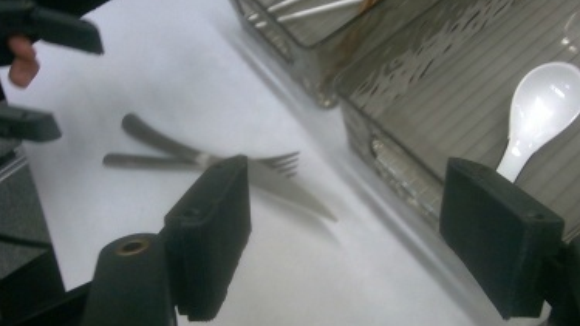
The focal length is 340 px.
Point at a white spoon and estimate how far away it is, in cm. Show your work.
Position in the image: (551, 95)
Edges: (514, 96), (554, 136)
Apparent span = sqrt((554 - 514)^2 + (136 - 96)^2) = 57 px
True span ≈ 3.8 cm
Distance from the camera = focal length * true span / apparent span = 340 * 3.8 / 57 = 22.7 cm
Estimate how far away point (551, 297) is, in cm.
6.8
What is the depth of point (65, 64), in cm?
37.0
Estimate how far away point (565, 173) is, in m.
0.229
